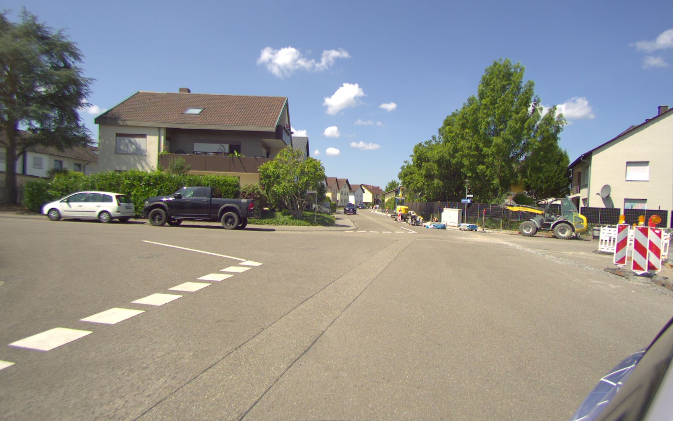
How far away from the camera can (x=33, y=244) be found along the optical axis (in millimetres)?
9729

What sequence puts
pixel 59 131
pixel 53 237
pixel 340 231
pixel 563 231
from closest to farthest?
pixel 53 237
pixel 340 231
pixel 563 231
pixel 59 131

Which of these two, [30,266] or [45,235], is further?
[45,235]

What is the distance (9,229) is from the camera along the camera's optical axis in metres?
12.7

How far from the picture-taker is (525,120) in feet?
99.9

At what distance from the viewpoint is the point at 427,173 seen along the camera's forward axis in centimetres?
3402

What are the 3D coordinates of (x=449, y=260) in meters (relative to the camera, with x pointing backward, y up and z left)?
(-9.10, -1.35, -3.08)

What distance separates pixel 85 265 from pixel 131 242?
3.50 metres

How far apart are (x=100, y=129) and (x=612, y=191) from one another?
39.7m

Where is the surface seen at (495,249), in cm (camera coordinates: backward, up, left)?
(-1240, -146, -582)

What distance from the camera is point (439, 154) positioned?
32.5 metres

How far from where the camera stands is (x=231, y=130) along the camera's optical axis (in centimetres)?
2817

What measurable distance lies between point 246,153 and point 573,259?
23133 mm

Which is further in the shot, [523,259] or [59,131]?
[59,131]

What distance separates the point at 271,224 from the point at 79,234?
1012 cm

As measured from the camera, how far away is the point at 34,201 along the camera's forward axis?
21271mm

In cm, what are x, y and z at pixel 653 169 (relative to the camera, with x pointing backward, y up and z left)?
(-2601, 265, -2403)

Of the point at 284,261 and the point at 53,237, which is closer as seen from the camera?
the point at 284,261

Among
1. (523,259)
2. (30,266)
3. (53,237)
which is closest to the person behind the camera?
(30,266)

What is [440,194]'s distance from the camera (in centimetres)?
3717

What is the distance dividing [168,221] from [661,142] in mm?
34363

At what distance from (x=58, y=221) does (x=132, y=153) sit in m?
11.5

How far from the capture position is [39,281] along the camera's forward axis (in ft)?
19.6
